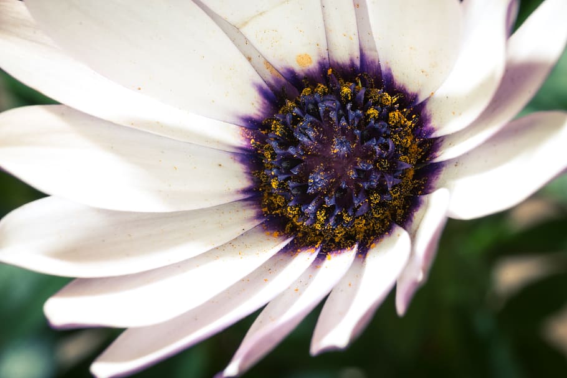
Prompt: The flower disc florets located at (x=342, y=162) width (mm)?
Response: 13 mm

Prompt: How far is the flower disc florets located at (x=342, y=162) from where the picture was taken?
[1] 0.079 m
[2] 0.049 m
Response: [1] 0.079 m

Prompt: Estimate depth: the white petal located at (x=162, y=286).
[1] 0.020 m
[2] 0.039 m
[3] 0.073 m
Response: [3] 0.073 m

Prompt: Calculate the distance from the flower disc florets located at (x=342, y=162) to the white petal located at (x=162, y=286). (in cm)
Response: 1.7 cm

